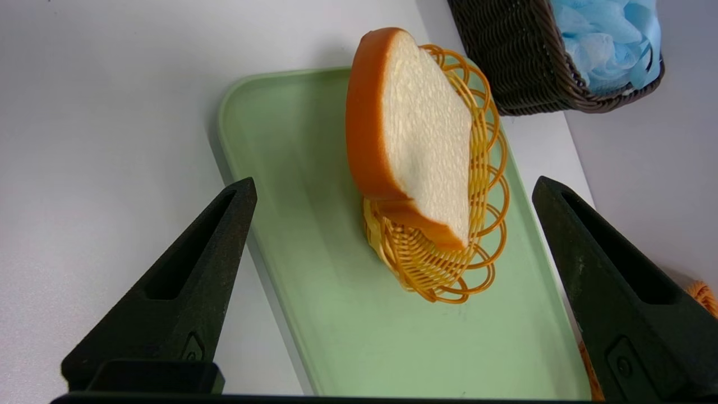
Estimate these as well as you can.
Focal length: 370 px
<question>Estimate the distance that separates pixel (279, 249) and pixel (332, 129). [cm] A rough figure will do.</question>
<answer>9 centimetres</answer>
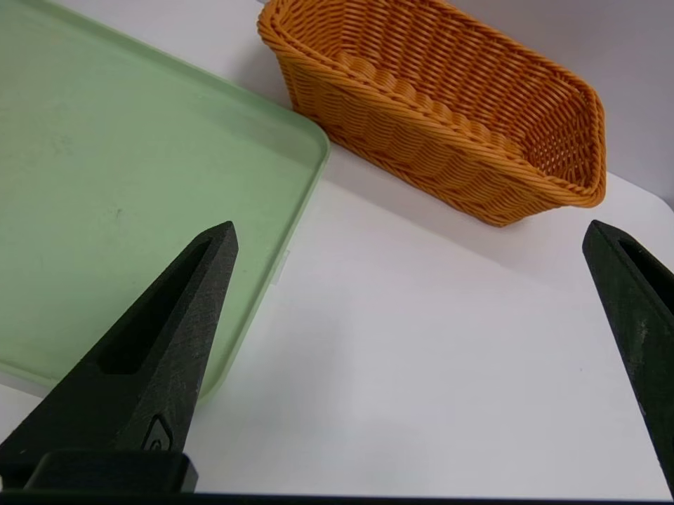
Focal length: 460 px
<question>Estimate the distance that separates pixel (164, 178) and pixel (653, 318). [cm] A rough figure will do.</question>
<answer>31 centimetres</answer>
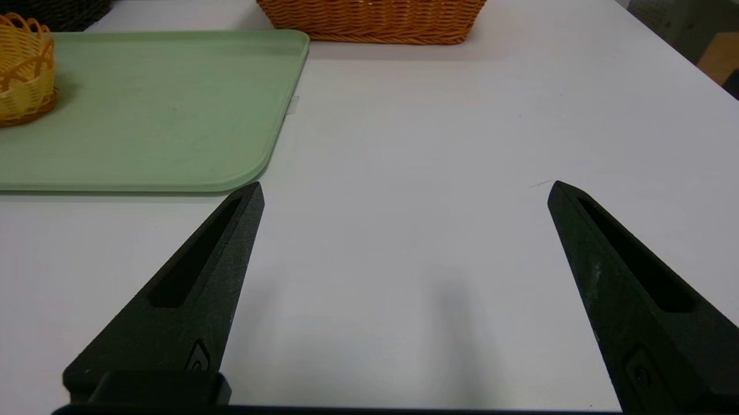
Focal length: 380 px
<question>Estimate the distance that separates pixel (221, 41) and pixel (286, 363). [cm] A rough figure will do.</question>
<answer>40 centimetres</answer>
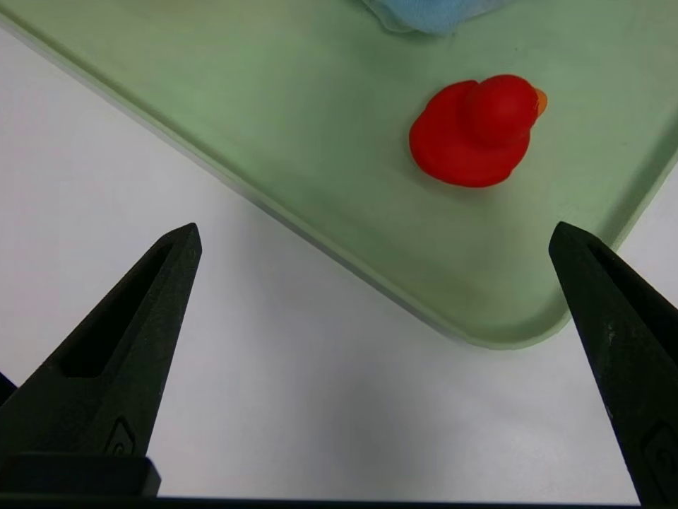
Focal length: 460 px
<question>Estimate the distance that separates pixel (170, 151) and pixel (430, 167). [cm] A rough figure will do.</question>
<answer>13 centimetres</answer>
